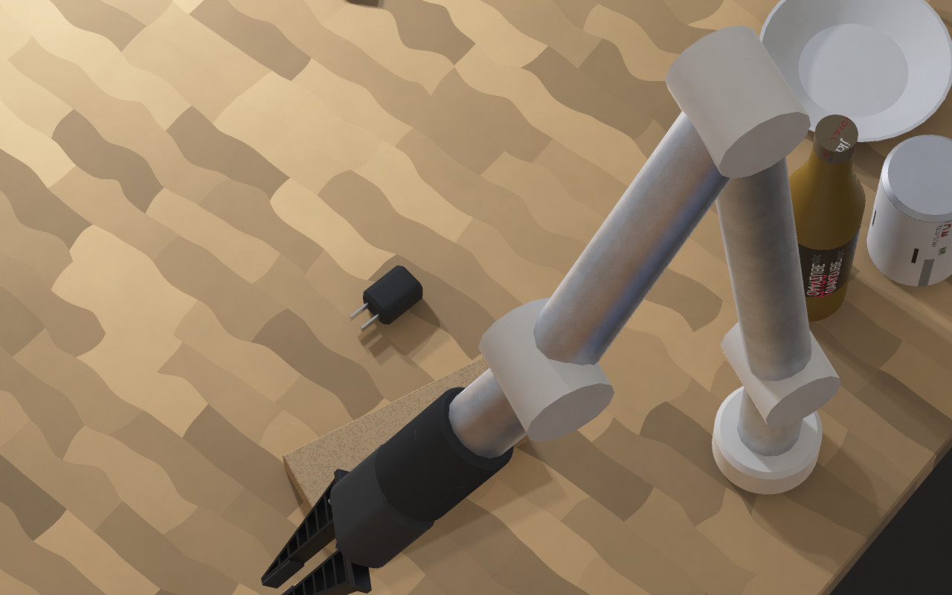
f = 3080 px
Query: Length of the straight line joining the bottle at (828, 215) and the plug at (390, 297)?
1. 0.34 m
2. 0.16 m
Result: 1.
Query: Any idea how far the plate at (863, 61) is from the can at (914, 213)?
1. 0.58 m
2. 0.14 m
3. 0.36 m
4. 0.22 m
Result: 4.
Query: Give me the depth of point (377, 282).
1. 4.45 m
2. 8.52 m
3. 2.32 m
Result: 3.
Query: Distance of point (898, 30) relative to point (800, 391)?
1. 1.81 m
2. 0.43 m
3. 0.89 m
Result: 2.
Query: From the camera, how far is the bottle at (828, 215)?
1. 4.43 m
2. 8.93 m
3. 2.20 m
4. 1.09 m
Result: 3.
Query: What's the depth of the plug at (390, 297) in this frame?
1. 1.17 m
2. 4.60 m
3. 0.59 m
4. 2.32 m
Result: 4.
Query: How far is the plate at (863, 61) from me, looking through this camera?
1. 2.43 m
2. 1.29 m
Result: 1.
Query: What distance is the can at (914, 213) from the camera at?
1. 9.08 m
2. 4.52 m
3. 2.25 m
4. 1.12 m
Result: 3.
